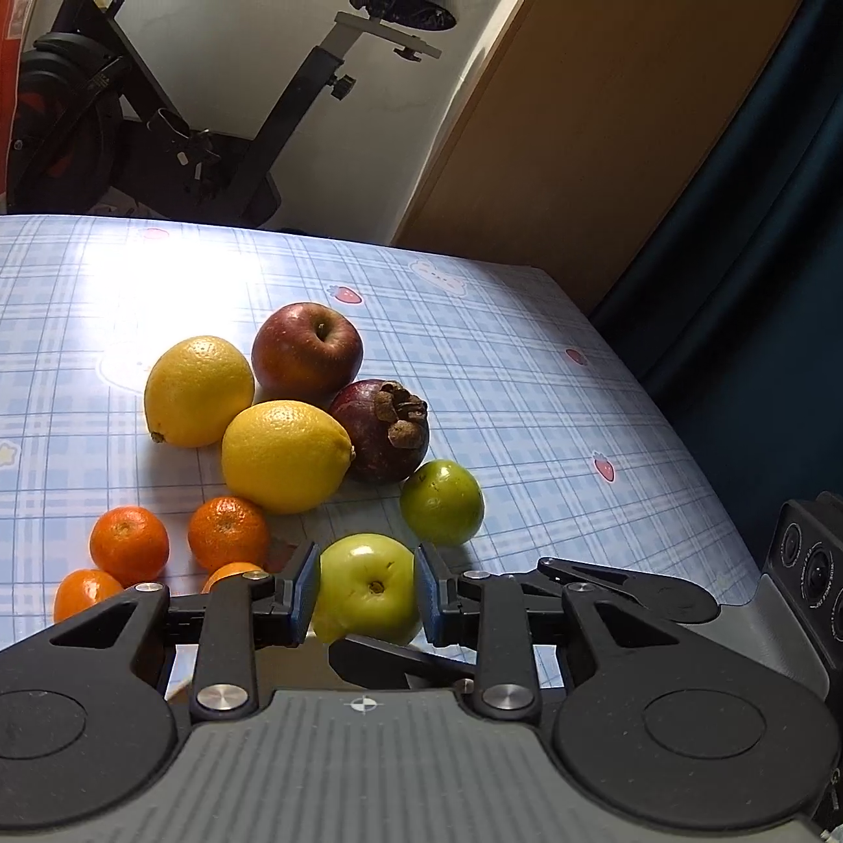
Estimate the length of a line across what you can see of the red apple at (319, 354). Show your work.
Actual size: about 6.5 cm
Endpoints: (252, 346), (361, 360)
Size in the image = sqrt((361 - 252)^2 + (360 - 346)^2) = 110 px
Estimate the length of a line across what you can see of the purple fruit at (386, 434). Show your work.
Actual size: about 5.8 cm
Endpoints: (367, 379), (402, 480)
Size in the image = sqrt((402 - 367)^2 + (480 - 379)^2) = 107 px
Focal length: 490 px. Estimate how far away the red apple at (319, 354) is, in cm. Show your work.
Depth = focal length * actual size / size in the image = 490 * 6.5 / 110 = 29.0 cm
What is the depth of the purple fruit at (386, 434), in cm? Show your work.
Depth = focal length * actual size / size in the image = 490 * 5.8 / 107 = 26.6 cm
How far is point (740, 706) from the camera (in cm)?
4.6
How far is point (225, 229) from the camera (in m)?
0.420
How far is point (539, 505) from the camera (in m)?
0.334
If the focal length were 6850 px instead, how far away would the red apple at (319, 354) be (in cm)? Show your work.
Depth = focal length * actual size / size in the image = 6850 * 6.5 / 110 = 404.8 cm
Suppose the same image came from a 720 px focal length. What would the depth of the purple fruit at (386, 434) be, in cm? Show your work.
Depth = focal length * actual size / size in the image = 720 * 5.8 / 107 = 39.0 cm
